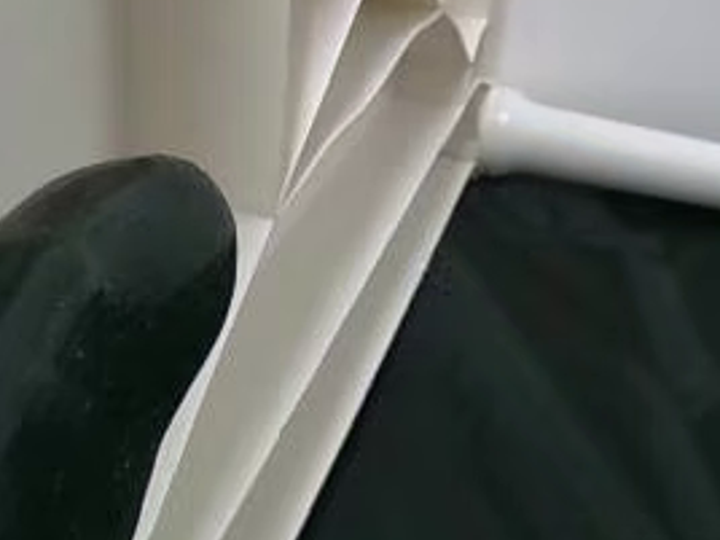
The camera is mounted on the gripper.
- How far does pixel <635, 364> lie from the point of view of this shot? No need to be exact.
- 49 centimeters
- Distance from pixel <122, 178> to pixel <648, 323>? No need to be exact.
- 45 centimeters
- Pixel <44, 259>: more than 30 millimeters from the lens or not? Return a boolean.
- true
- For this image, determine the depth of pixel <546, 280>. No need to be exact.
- 53 centimeters
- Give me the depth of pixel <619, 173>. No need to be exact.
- 57 centimeters
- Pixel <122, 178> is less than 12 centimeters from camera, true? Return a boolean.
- true
